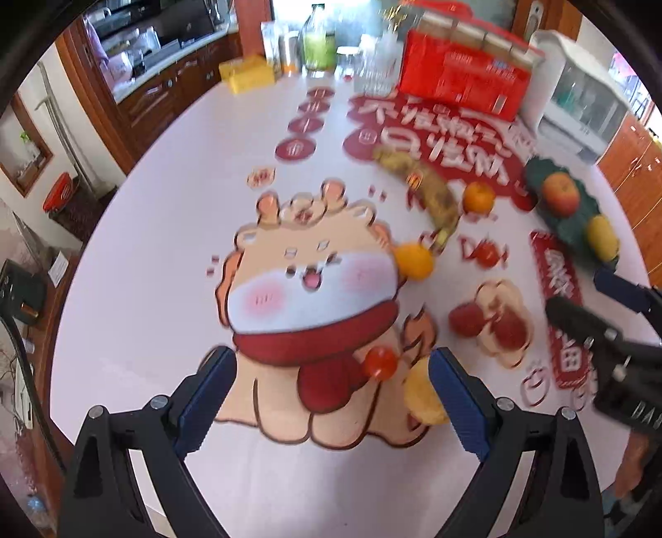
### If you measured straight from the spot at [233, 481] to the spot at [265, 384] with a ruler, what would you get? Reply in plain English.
Roughly 9.7 cm in a straight line.

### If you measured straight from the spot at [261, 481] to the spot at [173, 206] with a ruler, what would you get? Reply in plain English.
Roughly 32.2 cm in a straight line.

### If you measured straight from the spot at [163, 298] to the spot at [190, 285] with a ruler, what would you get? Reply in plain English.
Roughly 3.5 cm in a straight line.

